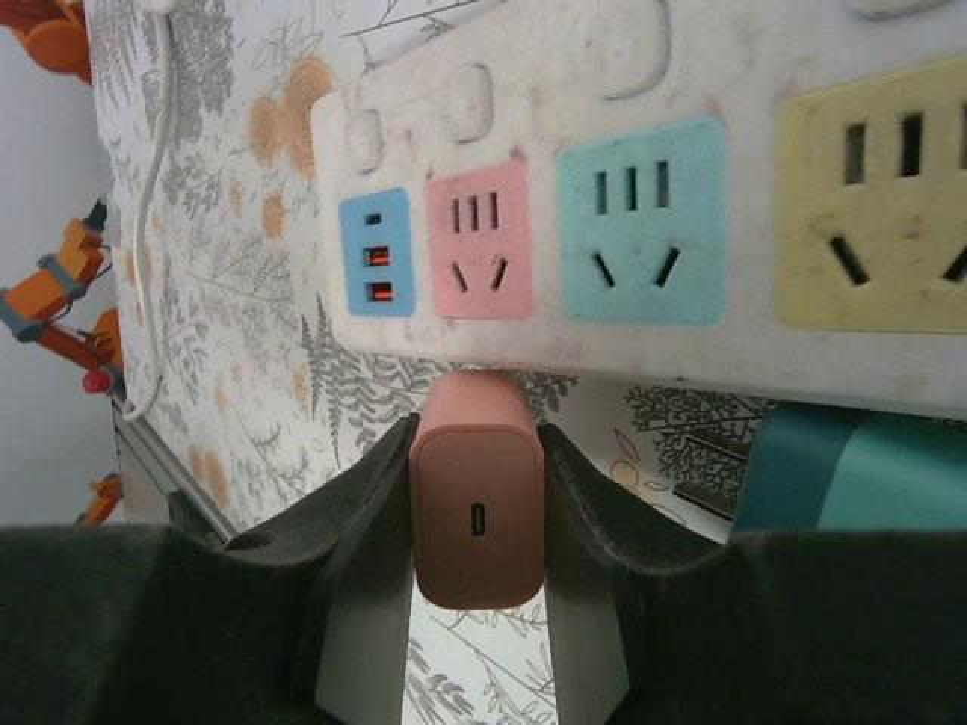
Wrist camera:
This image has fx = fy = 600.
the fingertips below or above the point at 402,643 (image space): Above.
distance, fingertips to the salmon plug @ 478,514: 3.3cm.
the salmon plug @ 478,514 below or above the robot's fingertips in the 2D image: Below.
